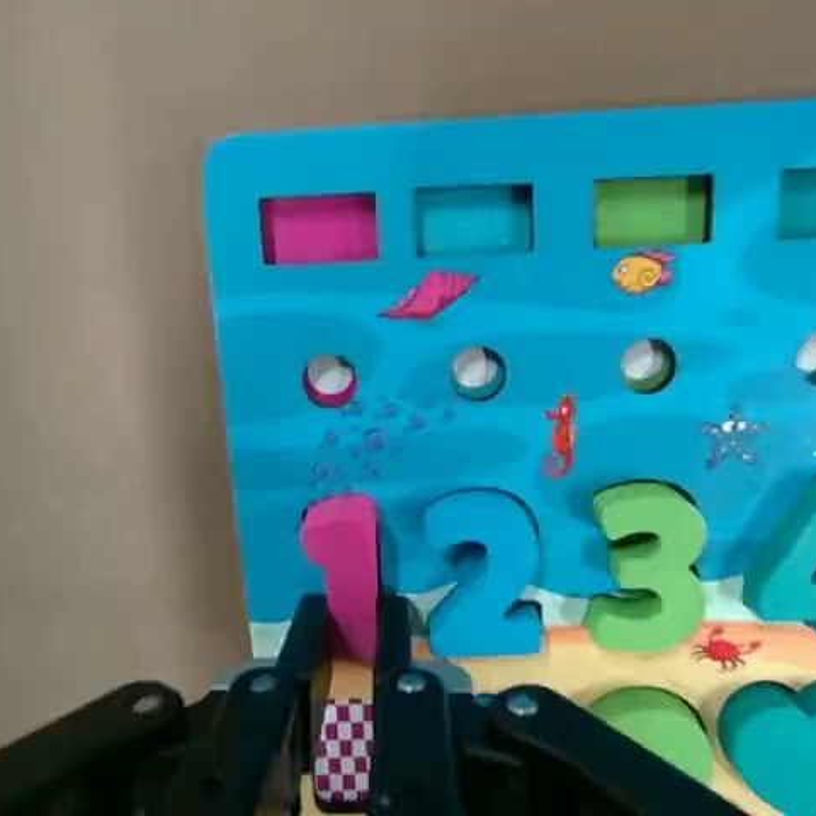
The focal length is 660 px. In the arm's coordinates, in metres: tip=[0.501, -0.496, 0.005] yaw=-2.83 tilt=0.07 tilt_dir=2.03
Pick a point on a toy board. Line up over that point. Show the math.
Toy board: pixel (580, 378)
Spot straight below the gripper: (357, 631)
Error right in the picture ≈ 0.050 m
Error up in the picture ≈ 0.060 m
Picture right, in the arm's axes = (cos(yaw), sin(yaw)) = (cos(-2.83), sin(-2.83)) = (-0.952, -0.307)
Picture up, in the arm's axes = (-sin(yaw), cos(yaw)) = (0.307, -0.952)
Move = error right × picture right + error up × picture up = 0.050 × (-0.952, -0.307) + 0.060 × (0.307, -0.952) = (-0.029, -0.072) m
Goal = tip + move = (0.501, -0.496) + (-0.029, -0.072) = (0.472, -0.568) m
Distance to move = √((-0.029)² + (-0.072)²) = 0.078 m
Lined up before the move (within 0.02 m)? 0.078 ≥ 0.02, so no
